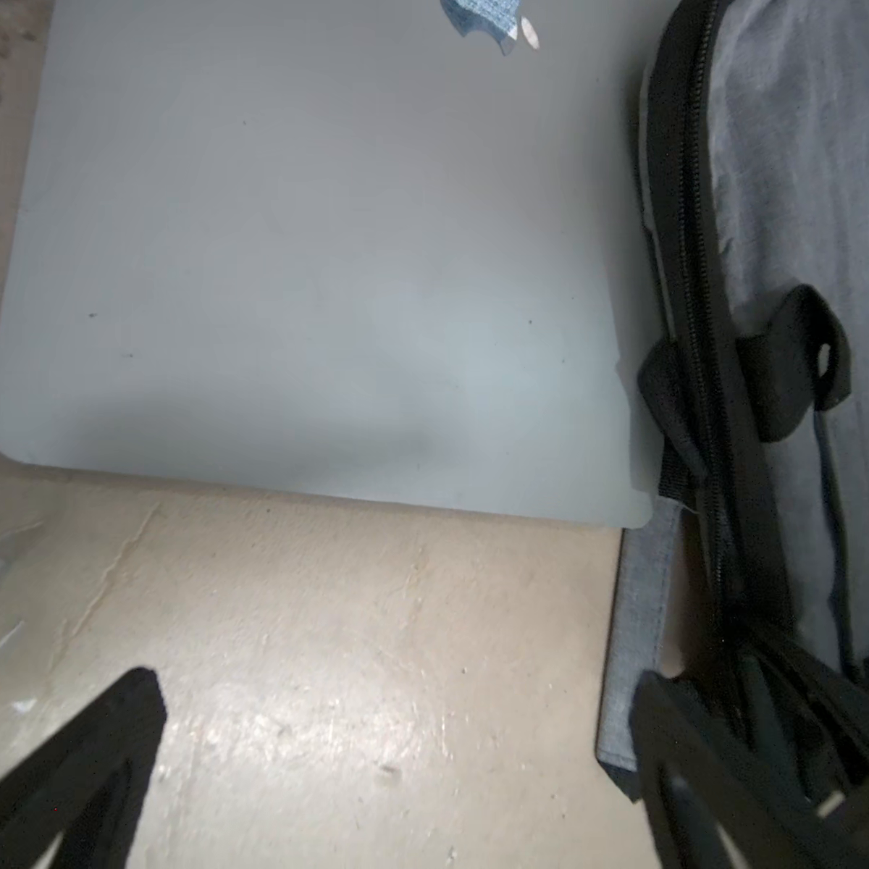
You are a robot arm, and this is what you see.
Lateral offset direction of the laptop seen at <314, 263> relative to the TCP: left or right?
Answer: Confirmed: left.
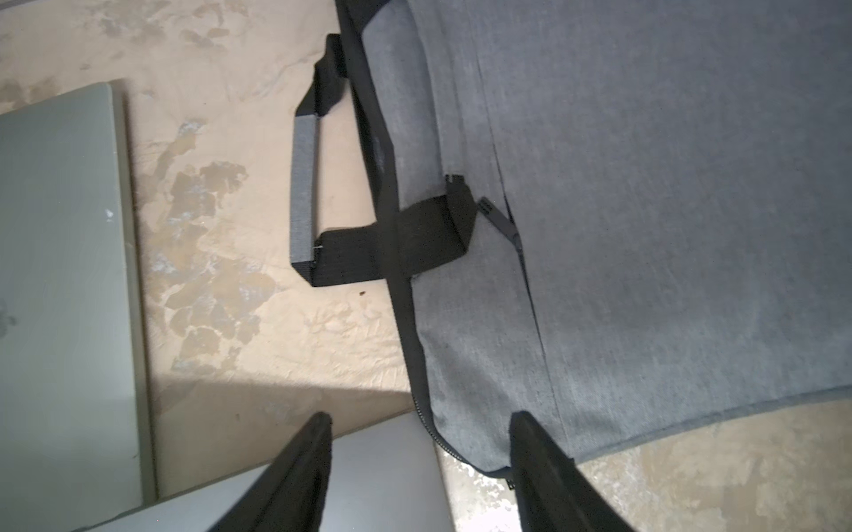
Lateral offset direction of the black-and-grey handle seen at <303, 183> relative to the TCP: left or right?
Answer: Confirmed: left.
